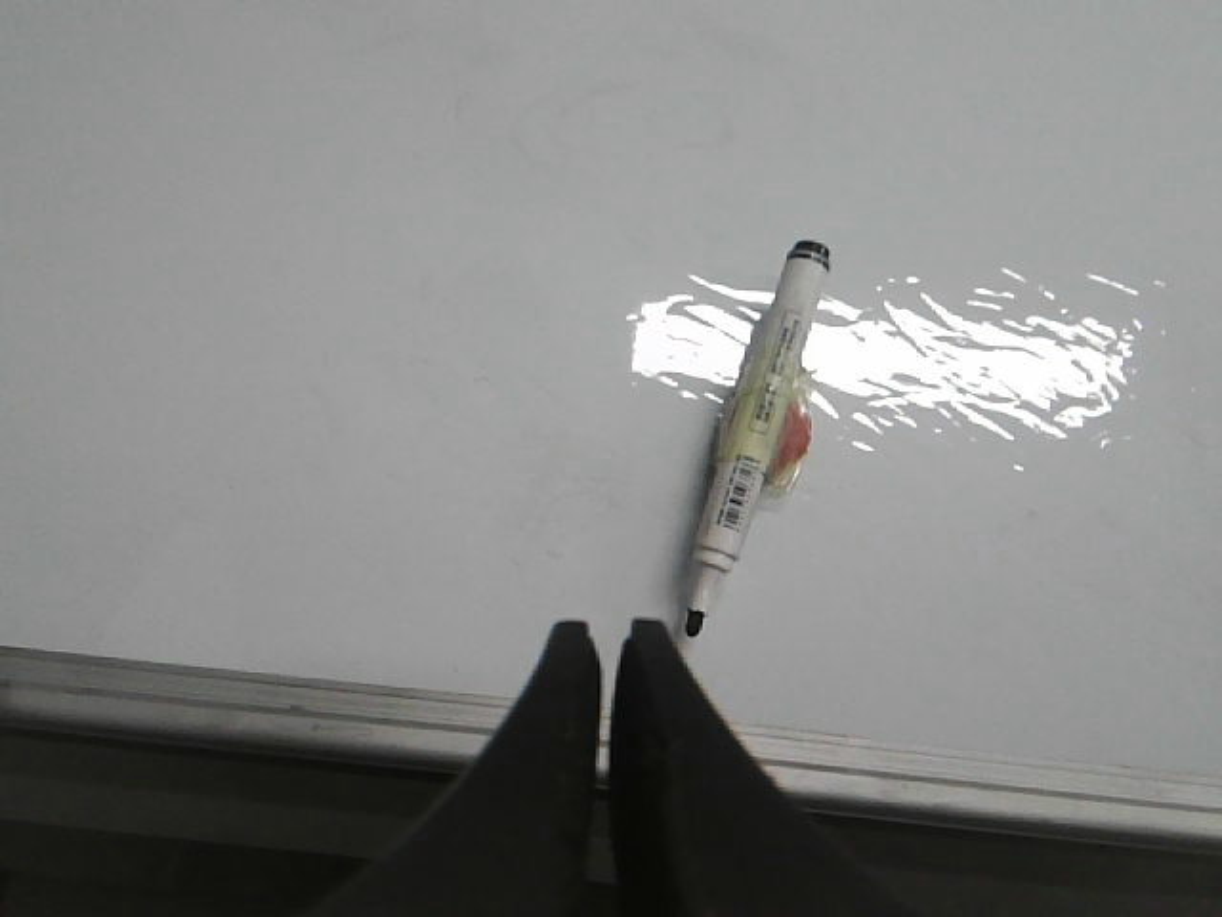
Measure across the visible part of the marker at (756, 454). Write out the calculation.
Actual size ≈ 13.4 cm
Edges: (693, 635), (828, 251)
Apparent size = √((828 − 693)² + (635 − 251)²) = 407 px
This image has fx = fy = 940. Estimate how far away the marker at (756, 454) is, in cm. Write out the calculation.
Distance = focal length × actual size / apparent size = 940 × 13.4 / 407 = 30.9 cm
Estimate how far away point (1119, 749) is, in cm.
29.3
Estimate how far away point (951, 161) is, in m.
0.37
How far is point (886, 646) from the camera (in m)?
0.30
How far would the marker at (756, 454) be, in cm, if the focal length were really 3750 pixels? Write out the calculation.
Distance = focal length × actual size / apparent size = 3750 × 13.4 / 407 = 123.5 cm
